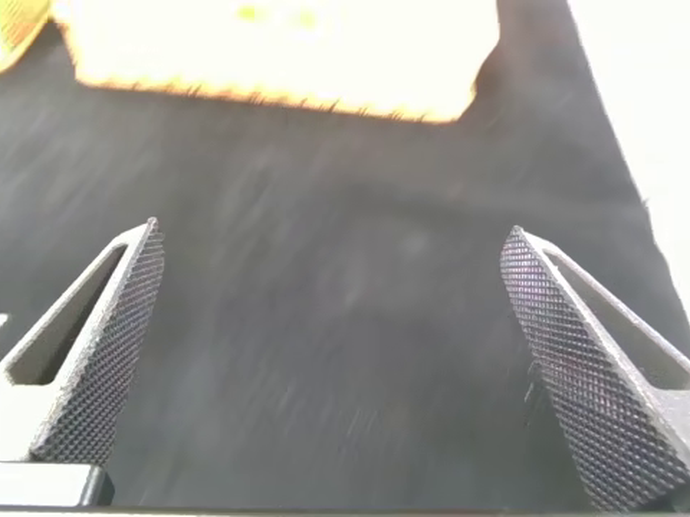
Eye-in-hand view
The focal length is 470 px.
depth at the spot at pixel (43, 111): 43 cm
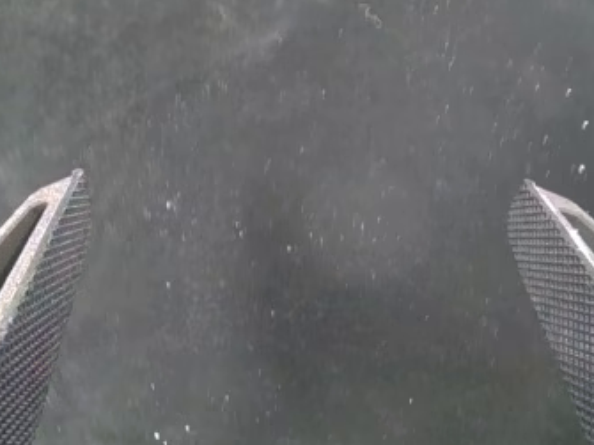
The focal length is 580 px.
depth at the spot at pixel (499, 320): 20 cm
